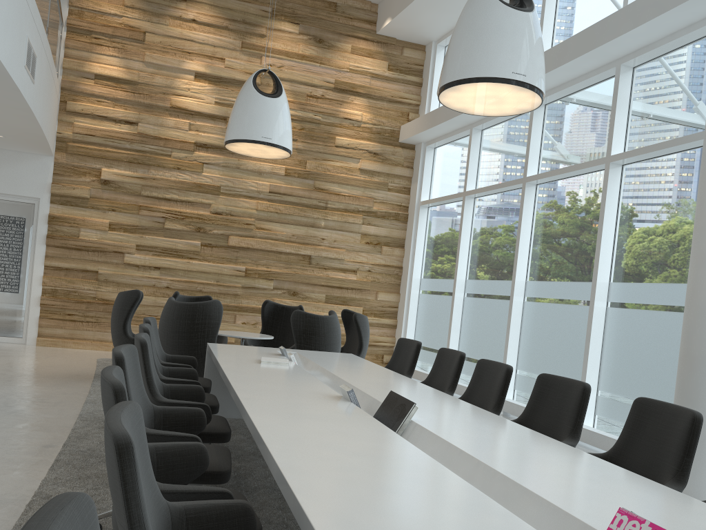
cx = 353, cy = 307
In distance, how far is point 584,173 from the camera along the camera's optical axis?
745cm

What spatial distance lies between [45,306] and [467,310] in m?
6.85

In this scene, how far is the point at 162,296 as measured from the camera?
34.3 ft

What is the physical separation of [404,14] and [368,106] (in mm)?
1649

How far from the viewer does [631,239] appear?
6617mm

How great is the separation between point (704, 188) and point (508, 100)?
1658mm

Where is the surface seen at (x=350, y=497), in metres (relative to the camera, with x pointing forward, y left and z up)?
(1.86, 0.01, -0.58)

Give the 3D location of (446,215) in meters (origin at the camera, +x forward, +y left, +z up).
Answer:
(10.64, -1.63, 1.60)

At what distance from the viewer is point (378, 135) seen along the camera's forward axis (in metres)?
11.3

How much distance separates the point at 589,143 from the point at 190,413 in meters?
6.07

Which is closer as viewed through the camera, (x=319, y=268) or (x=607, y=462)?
(x=607, y=462)

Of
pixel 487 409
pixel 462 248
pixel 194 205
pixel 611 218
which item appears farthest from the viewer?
pixel 194 205

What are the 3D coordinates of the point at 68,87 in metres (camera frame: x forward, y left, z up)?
(9.93, 4.62, 3.56)

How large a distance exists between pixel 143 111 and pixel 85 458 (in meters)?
7.55

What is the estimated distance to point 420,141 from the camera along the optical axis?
1122 cm

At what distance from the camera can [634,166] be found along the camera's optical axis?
668 cm

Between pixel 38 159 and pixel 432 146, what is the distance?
670 cm

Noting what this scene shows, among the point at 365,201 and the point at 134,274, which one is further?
the point at 365,201

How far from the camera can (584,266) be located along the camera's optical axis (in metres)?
7.30

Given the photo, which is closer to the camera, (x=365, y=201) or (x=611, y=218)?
(x=611, y=218)

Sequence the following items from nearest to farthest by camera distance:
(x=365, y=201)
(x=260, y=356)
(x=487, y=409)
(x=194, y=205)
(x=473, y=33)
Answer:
(x=487, y=409)
(x=473, y=33)
(x=260, y=356)
(x=194, y=205)
(x=365, y=201)

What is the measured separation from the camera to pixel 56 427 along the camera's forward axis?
16.8ft

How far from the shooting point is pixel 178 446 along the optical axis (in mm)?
2676
